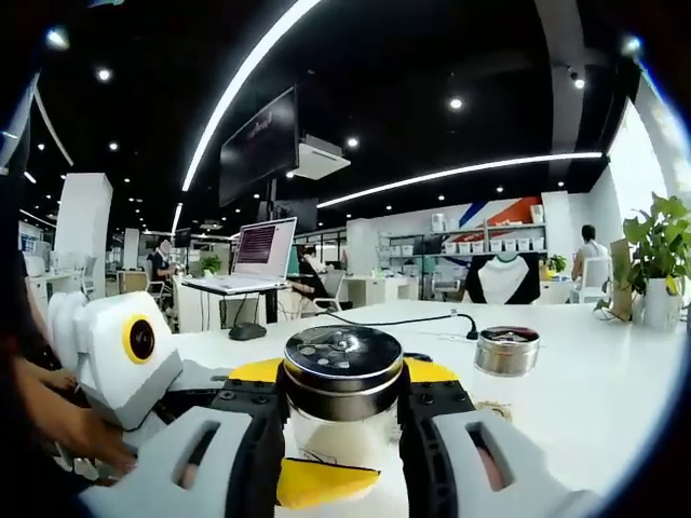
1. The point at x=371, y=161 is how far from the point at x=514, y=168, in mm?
They're about 2970 mm apart.
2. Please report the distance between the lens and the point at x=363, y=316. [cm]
Maybe 79.6 cm.
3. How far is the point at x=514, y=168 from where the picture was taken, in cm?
It's roughly 338.0 cm from the lens.
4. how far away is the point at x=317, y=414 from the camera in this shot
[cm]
8.0 cm, roughly.
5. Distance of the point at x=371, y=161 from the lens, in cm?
Its depth is about 385.9 cm.
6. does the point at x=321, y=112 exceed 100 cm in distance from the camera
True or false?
True.
